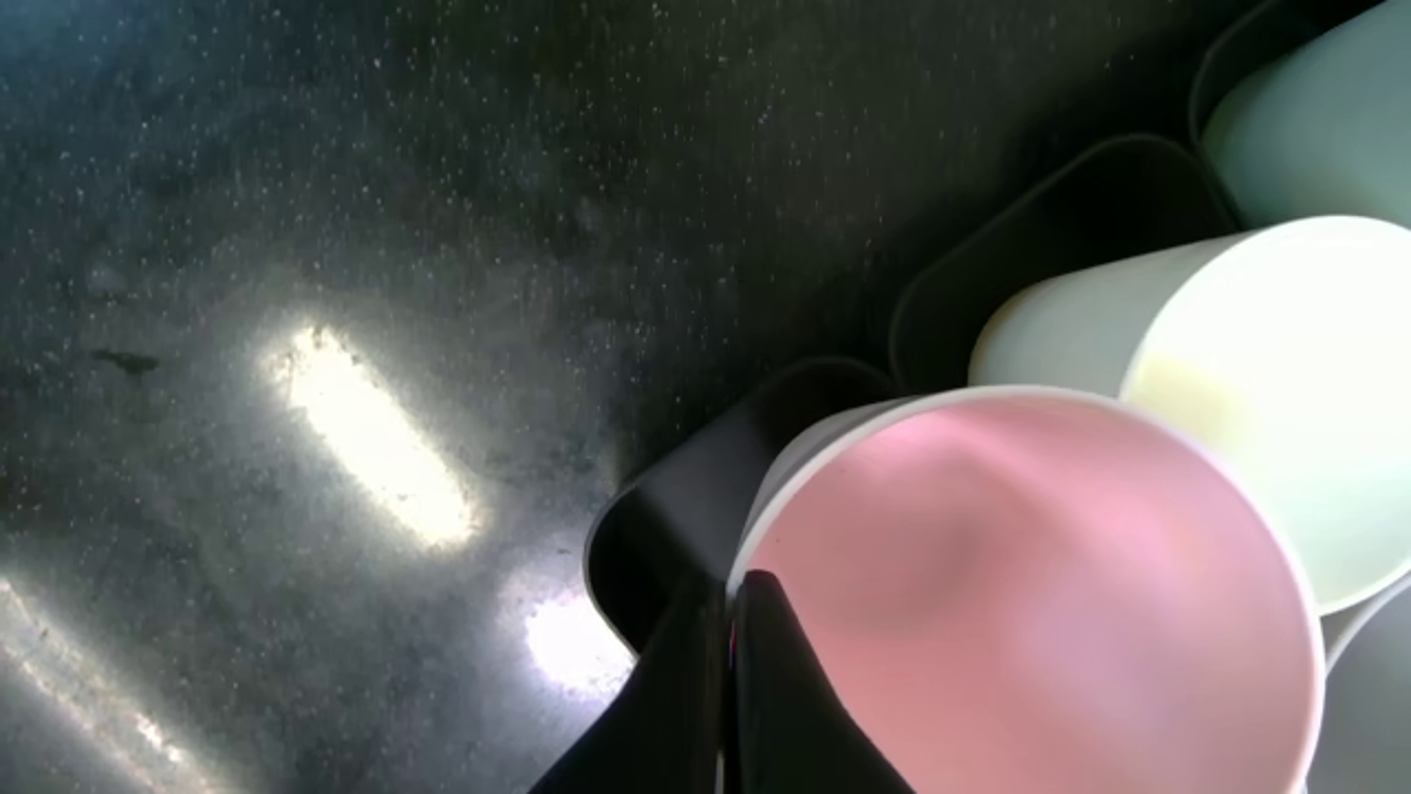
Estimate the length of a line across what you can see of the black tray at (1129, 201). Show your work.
True size: about 9.8 cm
Opposite edges: (889, 344), (1202, 168)
Size in pixels = sqrt((1202 - 889)^2 + (344 - 168)^2) = 359 px
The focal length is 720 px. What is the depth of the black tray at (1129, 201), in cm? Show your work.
Depth = focal length * true size / size in pixels = 720 * 9.8 / 359 = 19.7 cm
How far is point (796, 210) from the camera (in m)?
0.206
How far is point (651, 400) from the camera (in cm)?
20.8
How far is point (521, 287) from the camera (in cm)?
20.1
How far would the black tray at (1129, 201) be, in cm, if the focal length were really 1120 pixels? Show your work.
Depth = focal length * true size / size in pixels = 1120 * 9.8 / 359 = 30.6 cm
